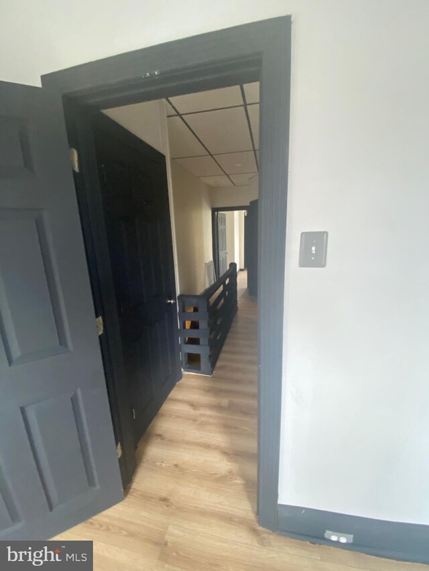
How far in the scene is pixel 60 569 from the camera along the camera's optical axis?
3.60ft

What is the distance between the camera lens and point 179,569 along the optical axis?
3.52ft

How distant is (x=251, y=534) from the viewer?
3.91 feet

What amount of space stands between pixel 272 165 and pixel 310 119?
19cm

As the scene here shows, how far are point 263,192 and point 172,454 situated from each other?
179cm

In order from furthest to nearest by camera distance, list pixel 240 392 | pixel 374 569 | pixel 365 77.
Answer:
1. pixel 240 392
2. pixel 374 569
3. pixel 365 77

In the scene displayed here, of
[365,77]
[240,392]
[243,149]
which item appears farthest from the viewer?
[243,149]

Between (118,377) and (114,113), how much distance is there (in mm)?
1617

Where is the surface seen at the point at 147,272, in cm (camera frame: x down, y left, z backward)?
(-10, 51, -181)

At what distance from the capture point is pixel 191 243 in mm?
3721

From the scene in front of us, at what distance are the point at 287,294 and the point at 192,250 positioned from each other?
295 centimetres

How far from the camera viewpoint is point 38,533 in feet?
3.75

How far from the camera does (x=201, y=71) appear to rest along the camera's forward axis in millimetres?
899

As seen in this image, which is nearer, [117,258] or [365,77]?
[365,77]

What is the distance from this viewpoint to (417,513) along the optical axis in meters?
1.04

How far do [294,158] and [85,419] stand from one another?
1.50 metres

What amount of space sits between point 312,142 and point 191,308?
6.58 ft

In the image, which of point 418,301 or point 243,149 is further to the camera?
point 243,149

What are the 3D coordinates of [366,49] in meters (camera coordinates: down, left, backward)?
(-0.75, -0.48, -0.74)

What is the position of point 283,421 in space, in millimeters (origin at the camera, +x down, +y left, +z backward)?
(627, -316, -1082)

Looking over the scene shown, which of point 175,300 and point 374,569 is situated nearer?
point 374,569

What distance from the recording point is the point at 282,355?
1.00 metres

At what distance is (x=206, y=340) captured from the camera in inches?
96.7
